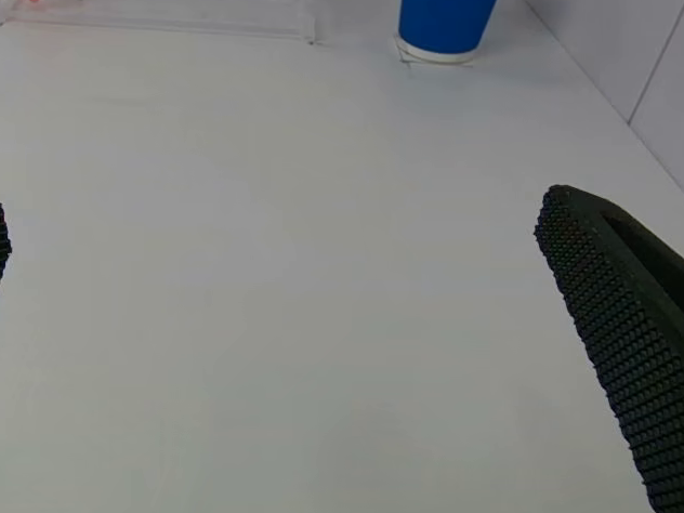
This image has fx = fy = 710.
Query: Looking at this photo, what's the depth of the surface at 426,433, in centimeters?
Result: Close to 26.7 centimeters.
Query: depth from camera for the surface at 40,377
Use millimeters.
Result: Maybe 252 millimeters.
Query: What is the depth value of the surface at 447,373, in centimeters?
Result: Its depth is about 29.2 centimeters.
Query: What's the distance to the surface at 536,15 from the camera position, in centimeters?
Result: Depth: 62.2 centimeters.
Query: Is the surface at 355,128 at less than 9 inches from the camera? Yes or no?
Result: No.
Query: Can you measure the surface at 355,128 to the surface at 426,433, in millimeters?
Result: Just about 220 millimeters.
